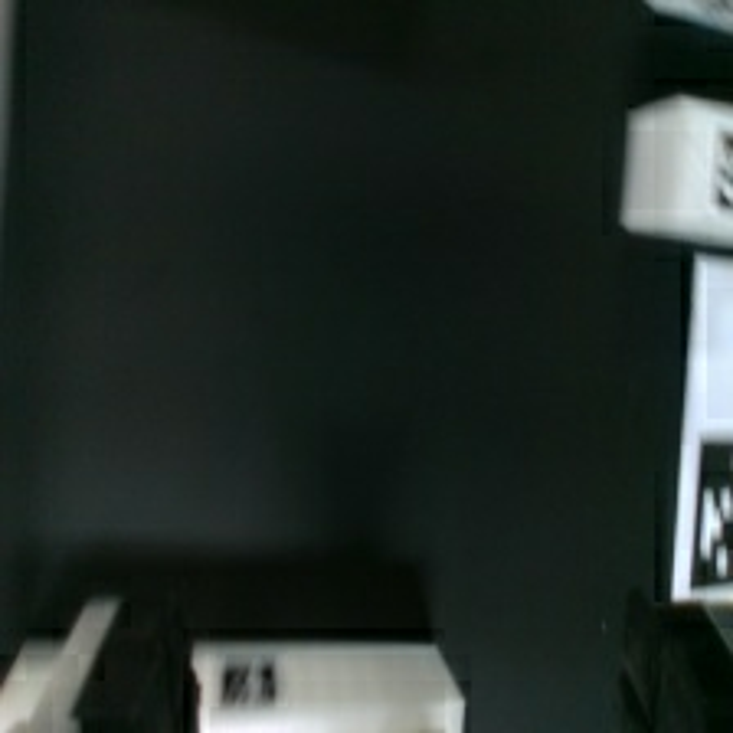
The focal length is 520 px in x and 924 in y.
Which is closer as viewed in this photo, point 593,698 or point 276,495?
point 276,495

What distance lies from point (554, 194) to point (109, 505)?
201mm

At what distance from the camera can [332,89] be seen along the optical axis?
0.680ft

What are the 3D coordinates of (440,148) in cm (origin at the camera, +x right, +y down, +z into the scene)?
(2.9, -5.1, 22.1)

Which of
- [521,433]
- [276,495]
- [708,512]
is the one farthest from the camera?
[708,512]

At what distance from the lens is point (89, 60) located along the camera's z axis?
0.184m

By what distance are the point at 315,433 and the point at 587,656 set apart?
152 millimetres

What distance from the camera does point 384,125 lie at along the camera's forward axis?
214 millimetres

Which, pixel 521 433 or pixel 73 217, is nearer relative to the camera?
pixel 73 217

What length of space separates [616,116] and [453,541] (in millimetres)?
135

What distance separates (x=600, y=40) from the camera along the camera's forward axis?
238mm

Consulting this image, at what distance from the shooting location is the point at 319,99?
8.12 inches

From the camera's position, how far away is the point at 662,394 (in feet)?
0.853

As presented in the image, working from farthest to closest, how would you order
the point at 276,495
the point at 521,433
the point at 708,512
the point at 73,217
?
the point at 708,512 > the point at 521,433 > the point at 276,495 > the point at 73,217

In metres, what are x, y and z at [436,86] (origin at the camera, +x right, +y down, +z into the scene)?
(0.028, -0.065, 0.219)

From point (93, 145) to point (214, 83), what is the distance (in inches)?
1.74

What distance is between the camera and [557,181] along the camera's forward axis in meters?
0.237

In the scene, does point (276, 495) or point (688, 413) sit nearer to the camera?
point (276, 495)

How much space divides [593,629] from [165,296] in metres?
0.217

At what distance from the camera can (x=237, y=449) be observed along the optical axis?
8.11 inches

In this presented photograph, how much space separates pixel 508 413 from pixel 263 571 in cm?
11.6

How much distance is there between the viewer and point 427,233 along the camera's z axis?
22.2 cm

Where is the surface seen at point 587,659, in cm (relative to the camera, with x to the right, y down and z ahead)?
(10.7, 8.3, 25.8)
